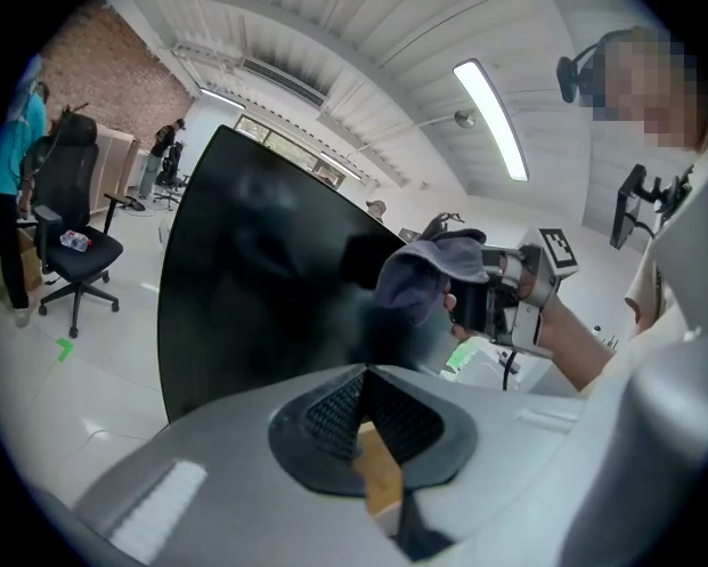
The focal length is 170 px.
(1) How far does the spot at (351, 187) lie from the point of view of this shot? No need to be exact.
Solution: Looks like 190 inches.
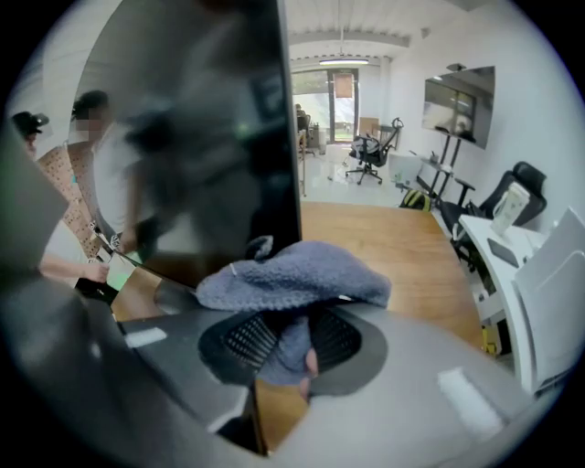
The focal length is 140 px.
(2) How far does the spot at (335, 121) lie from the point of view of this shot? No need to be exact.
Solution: Looks like 148 inches.
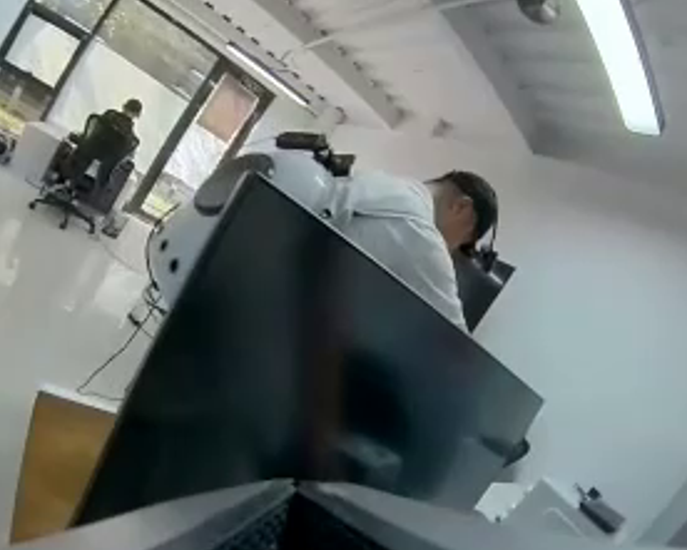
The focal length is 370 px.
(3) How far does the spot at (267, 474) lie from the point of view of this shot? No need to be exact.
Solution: Looks like 9 inches.
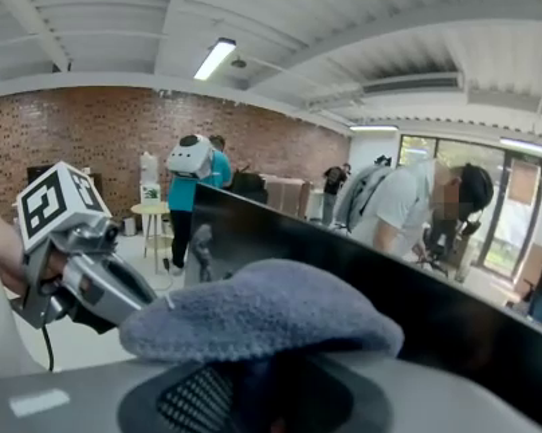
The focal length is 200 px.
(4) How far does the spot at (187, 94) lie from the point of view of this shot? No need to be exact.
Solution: Looks like 124 inches.
